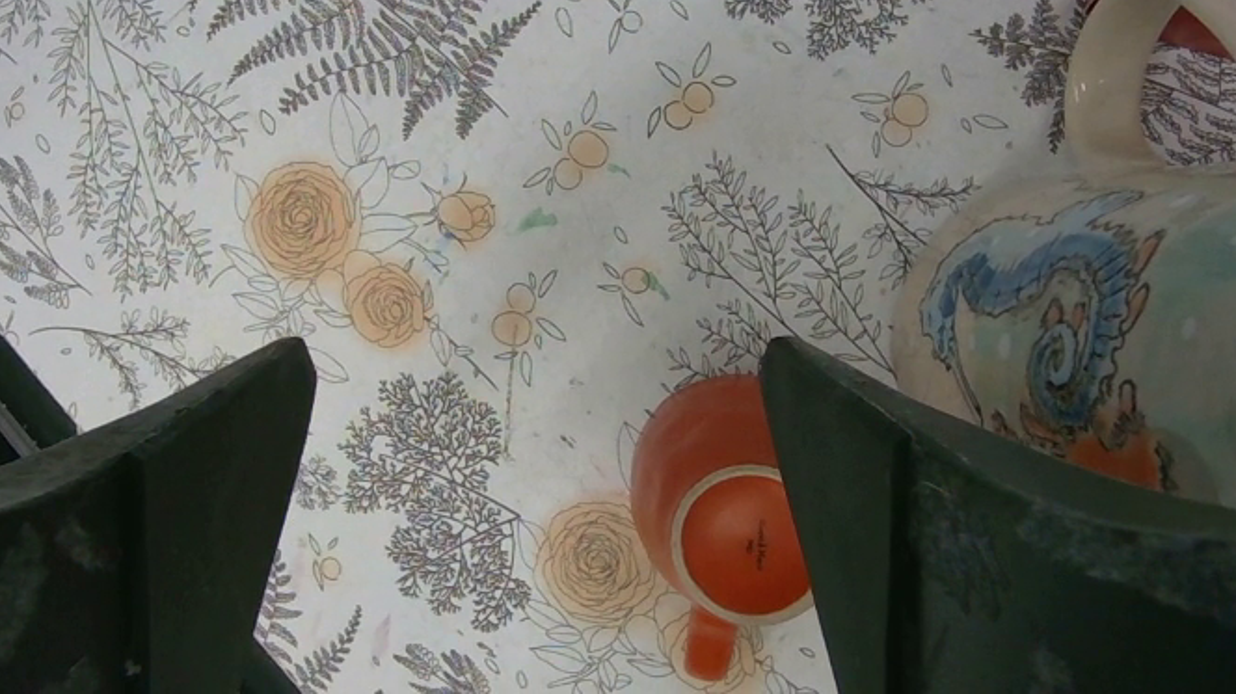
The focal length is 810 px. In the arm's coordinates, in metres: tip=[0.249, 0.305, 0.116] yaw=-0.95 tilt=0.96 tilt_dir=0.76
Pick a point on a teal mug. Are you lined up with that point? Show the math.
Teal mug: at (1110, 332)
Spot straight below the gripper: (608, 337)
Gap right in the picture ~ 0.095 m
Gap up in the picture ~ 0.004 m
Picture right, in the arm's axes = (cos(yaw), sin(yaw)) = (cos(-0.95), sin(-0.95)) = (0.582, -0.813)
Picture up, in the arm's axes = (-sin(yaw), cos(yaw)) = (0.813, 0.582)
Move = gap right * picture right + gap up * picture up = 0.095 * (0.582, -0.813) + 0.004 * (0.813, 0.582) = (0.059, -0.075) m
Target = tip + move = (0.249, 0.305) + (0.059, -0.075) = (0.308, 0.230) m
Length of the move = sqrt(0.059**2 + (-0.075)**2) = 0.095 m
Lined up (within 0.02 m)? 0.095 >= 0.02, so no
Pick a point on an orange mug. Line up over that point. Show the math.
Orange mug: at (710, 507)
Spot straight below the gripper: (608, 337)
Gap right in the picture ~ 0.031 m
Gap up in the picture ~ -0.038 m
Picture right, in the arm's axes = (cos(yaw), sin(yaw)) = (cos(-0.95), sin(-0.95)) = (0.582, -0.813)
Picture up, in the arm's axes = (-sin(yaw), cos(yaw)) = (0.813, 0.582)
Move = gap right * picture right + gap up * picture up = 0.031 * (0.582, -0.813) + (-0.038) * (0.813, 0.582) = (-0.013, -0.047) m
Target = tip + move = (0.249, 0.305) + (-0.013, -0.047) = (0.236, 0.258) m
Length of the move = sqrt((-0.013)**2 + (-0.047)**2) = 0.049 m
Lined up to begin with (within 0.02 m)? 0.049 >= 0.02, so no
